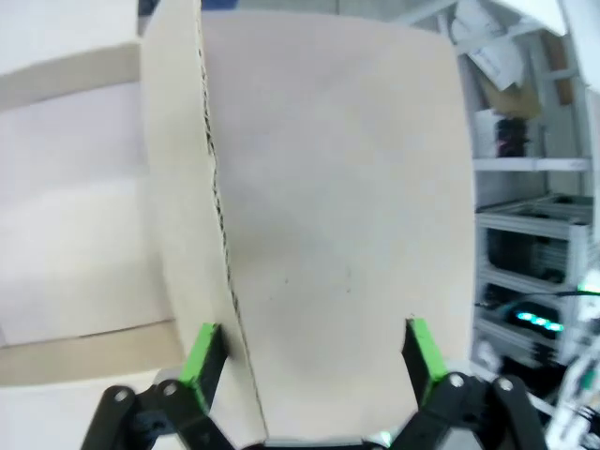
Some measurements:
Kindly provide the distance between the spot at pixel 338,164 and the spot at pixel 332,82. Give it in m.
0.094
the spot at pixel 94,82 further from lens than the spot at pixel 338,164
No
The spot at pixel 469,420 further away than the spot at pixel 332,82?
No
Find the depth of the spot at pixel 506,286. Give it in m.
1.330
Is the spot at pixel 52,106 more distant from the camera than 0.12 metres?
Yes
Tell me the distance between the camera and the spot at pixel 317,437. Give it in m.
0.414
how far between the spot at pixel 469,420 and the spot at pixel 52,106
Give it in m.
0.385
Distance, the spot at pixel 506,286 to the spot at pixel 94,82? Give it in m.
1.607
